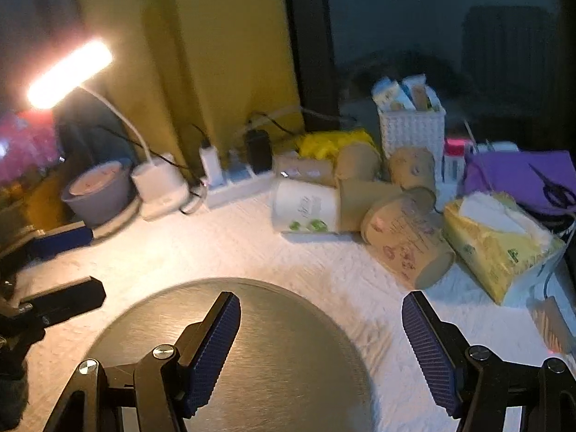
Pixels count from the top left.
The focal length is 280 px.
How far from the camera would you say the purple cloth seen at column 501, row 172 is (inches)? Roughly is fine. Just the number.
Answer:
14
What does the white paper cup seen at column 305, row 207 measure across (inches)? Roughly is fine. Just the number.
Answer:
3
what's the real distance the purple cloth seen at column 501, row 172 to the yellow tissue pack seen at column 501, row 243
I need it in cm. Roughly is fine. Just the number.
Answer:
19
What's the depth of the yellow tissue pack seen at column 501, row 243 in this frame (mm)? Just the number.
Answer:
228
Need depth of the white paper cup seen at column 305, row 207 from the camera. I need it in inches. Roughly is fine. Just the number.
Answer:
13
